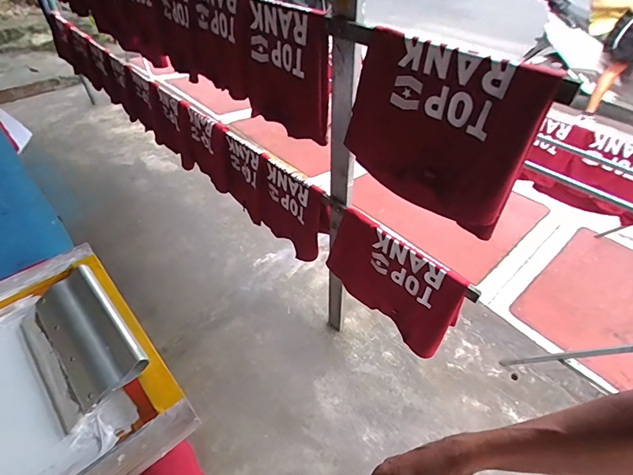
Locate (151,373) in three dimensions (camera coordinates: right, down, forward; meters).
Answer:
(-0.251, 0.206, 0.559)

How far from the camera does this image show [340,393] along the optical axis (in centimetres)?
149.1

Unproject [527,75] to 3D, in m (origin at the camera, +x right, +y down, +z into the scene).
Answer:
(0.341, -0.262, 0.596)

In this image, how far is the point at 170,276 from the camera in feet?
6.112

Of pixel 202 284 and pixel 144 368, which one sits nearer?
pixel 144 368

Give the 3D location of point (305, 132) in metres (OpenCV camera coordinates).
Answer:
(-0.035, -0.317, 1.117)

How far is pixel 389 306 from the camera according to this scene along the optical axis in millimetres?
1214

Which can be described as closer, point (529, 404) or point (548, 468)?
point (548, 468)

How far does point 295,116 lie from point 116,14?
1.288 metres

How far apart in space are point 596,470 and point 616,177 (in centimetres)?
191.0

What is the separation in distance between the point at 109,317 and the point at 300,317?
1.196 meters

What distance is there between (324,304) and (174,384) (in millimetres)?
1268

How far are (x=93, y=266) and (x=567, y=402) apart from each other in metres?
1.737

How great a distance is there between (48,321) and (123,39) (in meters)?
1.762

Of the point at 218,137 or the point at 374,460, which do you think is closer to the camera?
the point at 374,460

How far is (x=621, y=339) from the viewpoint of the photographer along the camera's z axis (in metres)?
1.862

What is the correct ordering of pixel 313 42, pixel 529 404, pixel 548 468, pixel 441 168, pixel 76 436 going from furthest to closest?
pixel 529 404 → pixel 313 42 → pixel 441 168 → pixel 76 436 → pixel 548 468

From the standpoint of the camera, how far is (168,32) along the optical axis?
145.6cm

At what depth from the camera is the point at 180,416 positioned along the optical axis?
0.523 meters

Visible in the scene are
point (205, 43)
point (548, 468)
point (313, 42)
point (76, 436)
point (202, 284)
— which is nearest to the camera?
point (548, 468)

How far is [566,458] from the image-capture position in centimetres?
38.7

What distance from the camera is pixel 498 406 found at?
4.885 ft

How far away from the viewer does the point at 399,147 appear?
874 millimetres
